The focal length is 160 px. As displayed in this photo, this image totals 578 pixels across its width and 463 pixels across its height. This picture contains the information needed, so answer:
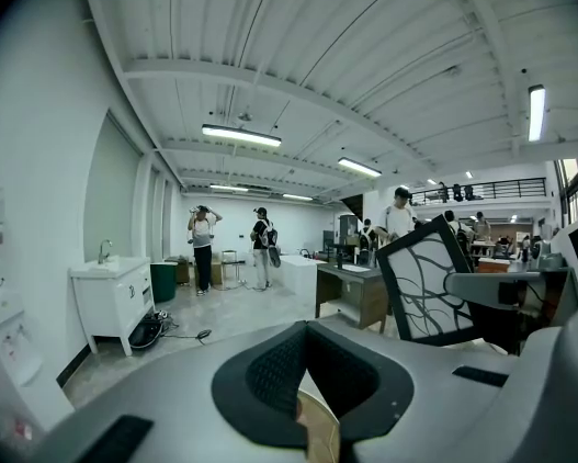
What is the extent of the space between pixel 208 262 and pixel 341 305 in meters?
2.46

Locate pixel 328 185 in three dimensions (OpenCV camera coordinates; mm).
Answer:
(1309, -1548, 5395)

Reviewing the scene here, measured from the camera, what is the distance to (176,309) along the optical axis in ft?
6.80

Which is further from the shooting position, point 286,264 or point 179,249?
point 179,249

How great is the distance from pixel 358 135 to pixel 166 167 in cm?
420.3

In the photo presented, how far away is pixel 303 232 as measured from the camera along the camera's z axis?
5.55m

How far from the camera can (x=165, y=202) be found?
3.99m

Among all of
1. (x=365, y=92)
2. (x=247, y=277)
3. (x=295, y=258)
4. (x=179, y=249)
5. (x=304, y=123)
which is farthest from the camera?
(x=179, y=249)

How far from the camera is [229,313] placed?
216.8cm

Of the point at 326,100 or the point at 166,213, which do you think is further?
the point at 166,213

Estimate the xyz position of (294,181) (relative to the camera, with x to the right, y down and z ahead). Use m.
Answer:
(0.163, -1.607, 5.233)

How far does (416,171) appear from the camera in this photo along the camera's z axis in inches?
129.27

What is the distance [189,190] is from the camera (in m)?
4.99

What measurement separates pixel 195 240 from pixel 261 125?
7.583 feet

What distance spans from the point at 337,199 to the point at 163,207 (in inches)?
199.82

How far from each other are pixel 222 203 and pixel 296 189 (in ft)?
8.17

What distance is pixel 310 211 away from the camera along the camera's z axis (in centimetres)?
560.6

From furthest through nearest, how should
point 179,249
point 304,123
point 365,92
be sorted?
point 179,249 → point 304,123 → point 365,92

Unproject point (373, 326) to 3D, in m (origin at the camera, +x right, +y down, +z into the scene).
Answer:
(1.028, 1.170, 1.695)

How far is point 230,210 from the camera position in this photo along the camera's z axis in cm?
540.7

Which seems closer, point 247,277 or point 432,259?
point 432,259

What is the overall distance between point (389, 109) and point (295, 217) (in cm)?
410.8

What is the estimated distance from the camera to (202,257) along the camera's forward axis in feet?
9.55
